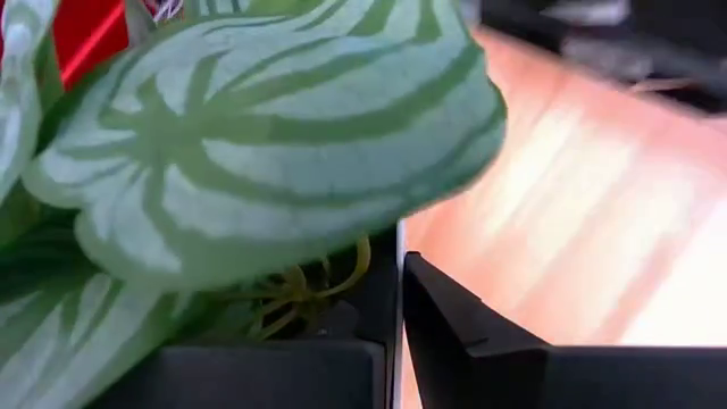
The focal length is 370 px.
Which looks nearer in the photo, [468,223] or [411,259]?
[411,259]

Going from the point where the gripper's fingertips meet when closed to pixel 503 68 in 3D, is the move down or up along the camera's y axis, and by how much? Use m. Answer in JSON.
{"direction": "up", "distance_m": 0.105}

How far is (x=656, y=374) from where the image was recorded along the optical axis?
0.034 metres

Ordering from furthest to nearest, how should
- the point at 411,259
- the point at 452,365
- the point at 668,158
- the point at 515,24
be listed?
the point at 515,24 > the point at 668,158 > the point at 411,259 > the point at 452,365

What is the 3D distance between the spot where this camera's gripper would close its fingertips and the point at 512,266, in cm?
11.2

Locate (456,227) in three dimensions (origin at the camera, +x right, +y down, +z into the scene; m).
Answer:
(0.051, 0.012, 0.212)

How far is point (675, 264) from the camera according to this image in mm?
175

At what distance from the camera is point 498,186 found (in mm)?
210

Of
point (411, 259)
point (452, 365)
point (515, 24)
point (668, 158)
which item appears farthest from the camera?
point (515, 24)

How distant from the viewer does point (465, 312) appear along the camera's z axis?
0.068 meters

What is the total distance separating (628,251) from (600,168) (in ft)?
0.148

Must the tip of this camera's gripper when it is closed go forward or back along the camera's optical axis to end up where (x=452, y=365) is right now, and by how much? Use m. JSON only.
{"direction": "back", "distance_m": 0.048}

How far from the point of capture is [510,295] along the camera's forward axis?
19.4 cm

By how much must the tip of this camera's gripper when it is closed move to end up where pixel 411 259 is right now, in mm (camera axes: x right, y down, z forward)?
(2, -5, -12)

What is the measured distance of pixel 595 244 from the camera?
0.187m

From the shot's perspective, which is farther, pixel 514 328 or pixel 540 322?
pixel 540 322

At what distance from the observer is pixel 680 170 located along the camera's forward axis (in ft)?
0.601

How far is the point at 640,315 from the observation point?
0.175m

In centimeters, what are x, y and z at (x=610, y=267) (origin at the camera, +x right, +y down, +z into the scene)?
(12.2, 3.0, 18.3)

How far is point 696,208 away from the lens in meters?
0.177

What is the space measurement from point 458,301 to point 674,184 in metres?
0.178

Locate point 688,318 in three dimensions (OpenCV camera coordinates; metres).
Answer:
(0.150, 0.052, 0.170)

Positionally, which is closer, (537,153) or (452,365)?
(452,365)

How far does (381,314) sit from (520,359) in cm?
3.3

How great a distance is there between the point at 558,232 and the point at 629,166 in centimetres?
5.0

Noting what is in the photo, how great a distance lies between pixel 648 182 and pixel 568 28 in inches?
4.02
